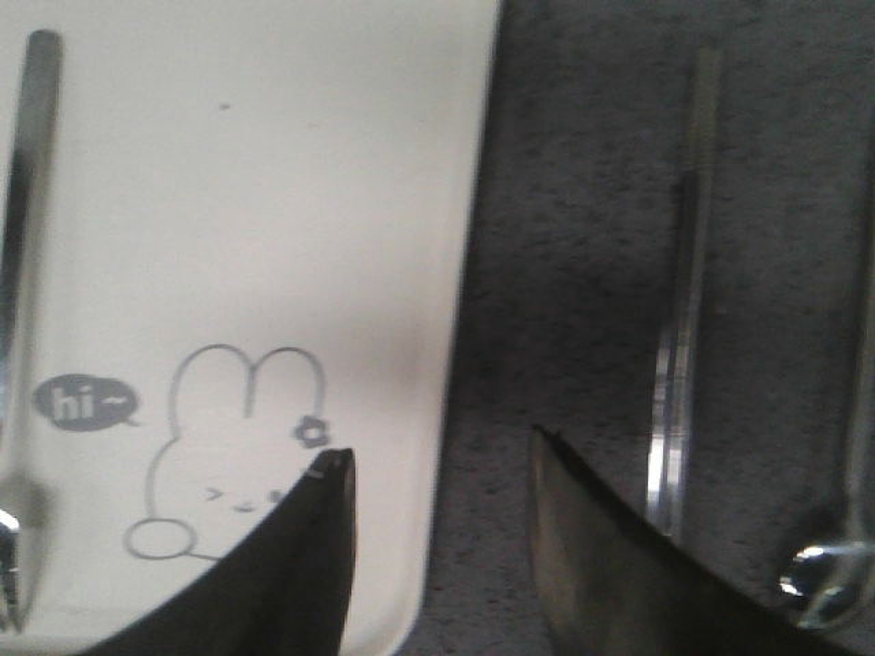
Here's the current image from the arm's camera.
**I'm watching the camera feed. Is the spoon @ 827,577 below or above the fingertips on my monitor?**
below

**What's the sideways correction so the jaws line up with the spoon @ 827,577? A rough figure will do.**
right 14 cm

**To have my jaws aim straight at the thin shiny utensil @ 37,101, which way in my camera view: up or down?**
up

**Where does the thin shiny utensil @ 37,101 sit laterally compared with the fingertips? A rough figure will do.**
left 13 cm

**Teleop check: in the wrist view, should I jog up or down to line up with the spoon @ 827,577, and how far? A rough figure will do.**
down 10 cm

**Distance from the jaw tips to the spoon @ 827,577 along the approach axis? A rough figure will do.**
9 cm

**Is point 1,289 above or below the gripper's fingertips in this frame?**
above

